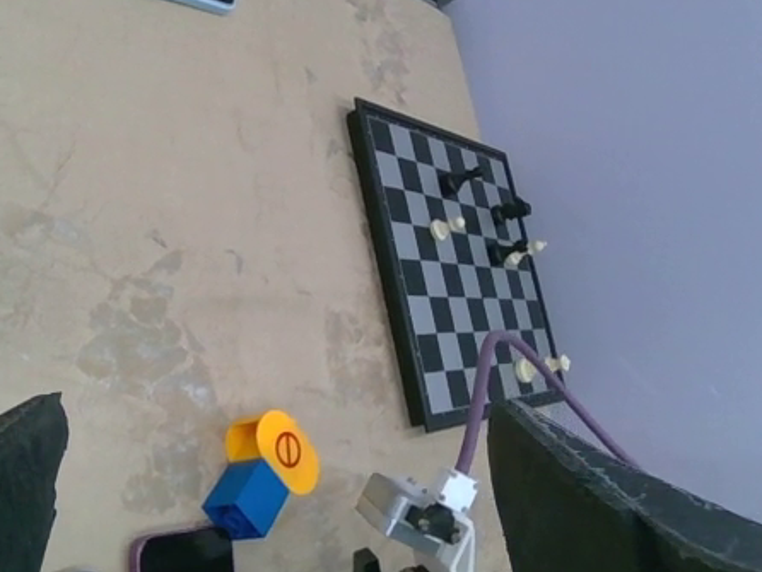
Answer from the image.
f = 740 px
### Tool tip moves 2.3 inches along its heading. Still short of the blue block afterwards?
Yes.

### How far does the blue block sit to either side of the jaws? Use inches. Digits only. Positive means right.
-1.3

